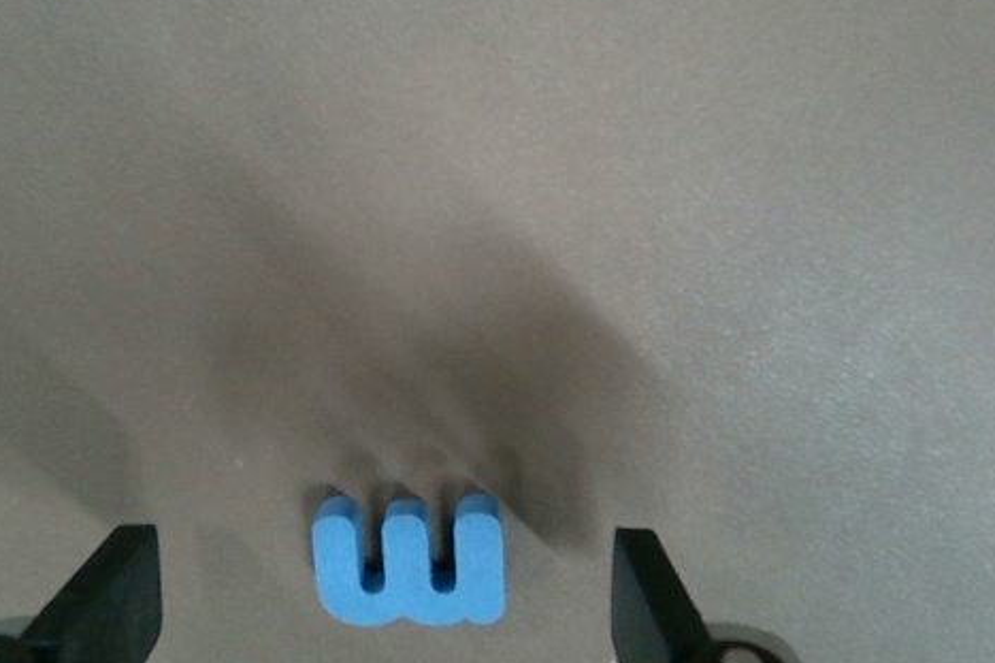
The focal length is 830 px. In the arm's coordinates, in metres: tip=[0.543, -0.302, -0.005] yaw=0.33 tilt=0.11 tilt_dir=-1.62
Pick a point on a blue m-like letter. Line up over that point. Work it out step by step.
Blue m-like letter: pixel (414, 589)
Spot straight below the gripper: (385, 579)
Offset right in the image ≈ 0.006 m
Offset up in the image ≈ 0.001 m
Image right, in the arm's axes = (cos(yaw), sin(yaw)) = (cos(0.33), sin(0.33)) = (0.946, 0.324)
Image up, in the arm's axes = (-sin(yaw), cos(yaw)) = (-0.324, 0.946)
Move = offset right · image right + offset up · image up = 0.006 · (0.946, 0.324) + 0.001 · (-0.324, 0.946) = (0.005, 0.003) m
Goal = tip + move = (0.543, -0.302) + (0.005, 0.003) = (0.548, -0.299) m
Length of the move = √(0.005² + 0.003²) = 0.006 m
Lined up before moving (within 0.02 m)? 0.006 < 0.02, so yes
